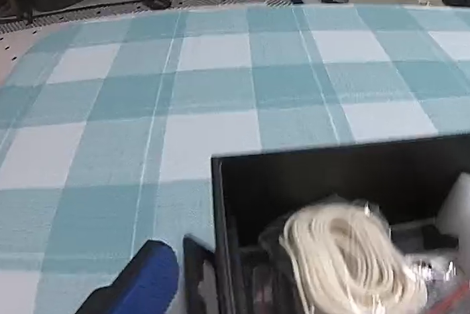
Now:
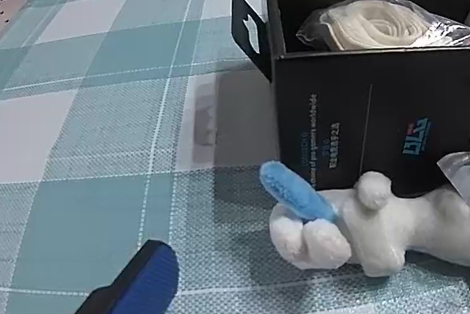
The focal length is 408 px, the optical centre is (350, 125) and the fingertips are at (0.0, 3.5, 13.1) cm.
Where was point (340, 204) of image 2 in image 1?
out of view
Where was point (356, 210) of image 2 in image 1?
out of view
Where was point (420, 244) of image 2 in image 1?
out of view
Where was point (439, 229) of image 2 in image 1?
out of view
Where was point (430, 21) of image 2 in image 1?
[402, 255]
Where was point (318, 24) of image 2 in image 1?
[281, 247]
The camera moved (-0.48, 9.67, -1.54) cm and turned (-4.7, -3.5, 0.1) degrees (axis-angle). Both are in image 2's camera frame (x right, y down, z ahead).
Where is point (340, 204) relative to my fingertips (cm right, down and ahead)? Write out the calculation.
Same point in image 1: out of view, so can't triangulate
Depth by eye ≈ 14.1 cm
Right of the camera = (x - centre x) * depth / focal length = (340 - 350) * 14.1 / 408 = -0.3 cm
Down from the camera = (y - centre y) * depth / focal length = (204 - 125) * 14.1 / 408 = 2.7 cm
From the fingertips = (right, down, depth) - fingertips = (-0.3, 2.7, 14.1) - (0.0, 3.5, 13.1) = (-0.3, -0.8, 1.0) cm
Would the fingertips close on that exact spot? maybe
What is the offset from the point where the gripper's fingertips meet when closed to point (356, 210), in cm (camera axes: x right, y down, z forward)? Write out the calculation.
Same point in image 1: out of view, so can't triangulate
Depth by eye ≈ 13.2 cm
Right of the camera = (x - centre x) * depth / focal length = (356 - 350) * 13.2 / 408 = 0.2 cm
Down from the camera = (y - centre y) * depth / focal length = (210 - 125) * 13.2 / 408 = 2.8 cm
From the fingertips = (right, down, depth) - fingertips = (0.2, 2.8, 13.2) - (0.0, 3.5, 13.1) = (0.2, -0.7, 0.1) cm
Would the fingertips close on that exact spot? yes
